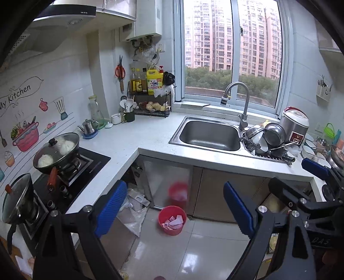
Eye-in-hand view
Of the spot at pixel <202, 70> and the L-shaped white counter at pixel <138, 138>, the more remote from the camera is the spot at pixel <202, 70>.
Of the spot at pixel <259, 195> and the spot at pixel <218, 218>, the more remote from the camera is the spot at pixel <218, 218>.
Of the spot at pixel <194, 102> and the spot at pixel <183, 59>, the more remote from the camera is the spot at pixel <194, 102>.
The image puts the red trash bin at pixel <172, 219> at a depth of 0.960 metres.
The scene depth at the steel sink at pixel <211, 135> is 0.990 metres.
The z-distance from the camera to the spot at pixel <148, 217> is 1.060 metres.
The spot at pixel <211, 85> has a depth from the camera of 0.984 metres.
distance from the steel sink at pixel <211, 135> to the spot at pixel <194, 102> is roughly 0.321 metres
